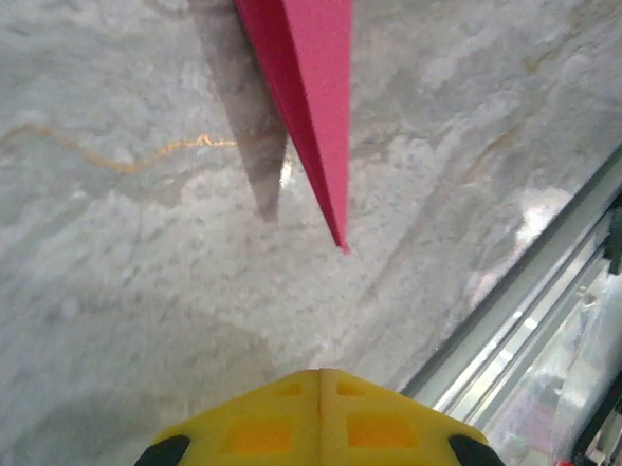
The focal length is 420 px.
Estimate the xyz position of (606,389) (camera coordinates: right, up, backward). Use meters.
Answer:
(0.395, -0.209, -0.546)

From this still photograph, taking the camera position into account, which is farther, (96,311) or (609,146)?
(609,146)

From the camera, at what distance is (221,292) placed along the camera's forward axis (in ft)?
0.257

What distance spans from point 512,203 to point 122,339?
5.36 inches

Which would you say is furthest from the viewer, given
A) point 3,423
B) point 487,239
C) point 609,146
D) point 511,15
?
point 609,146

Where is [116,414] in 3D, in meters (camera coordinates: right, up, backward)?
(-0.034, -0.032, -0.072)

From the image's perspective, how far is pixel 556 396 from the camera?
33.3cm

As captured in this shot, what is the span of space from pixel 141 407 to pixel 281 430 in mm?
27

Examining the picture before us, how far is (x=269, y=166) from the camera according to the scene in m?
0.076

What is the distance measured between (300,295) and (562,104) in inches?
4.90

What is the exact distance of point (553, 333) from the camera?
0.252 meters

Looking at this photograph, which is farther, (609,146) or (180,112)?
(609,146)

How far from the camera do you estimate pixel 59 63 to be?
50mm

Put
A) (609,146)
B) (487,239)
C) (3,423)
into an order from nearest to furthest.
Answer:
(3,423)
(487,239)
(609,146)

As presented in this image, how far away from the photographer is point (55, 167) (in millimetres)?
54

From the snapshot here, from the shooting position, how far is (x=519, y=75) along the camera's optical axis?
0.123 meters

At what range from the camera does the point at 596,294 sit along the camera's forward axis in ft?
0.952

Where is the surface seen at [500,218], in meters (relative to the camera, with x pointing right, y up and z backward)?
(0.068, 0.005, -0.148)

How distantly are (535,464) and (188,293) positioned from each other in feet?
1.432

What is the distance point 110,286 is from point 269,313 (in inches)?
1.35

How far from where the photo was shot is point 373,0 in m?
0.078

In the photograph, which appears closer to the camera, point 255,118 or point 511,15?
point 255,118

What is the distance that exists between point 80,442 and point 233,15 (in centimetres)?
7.4
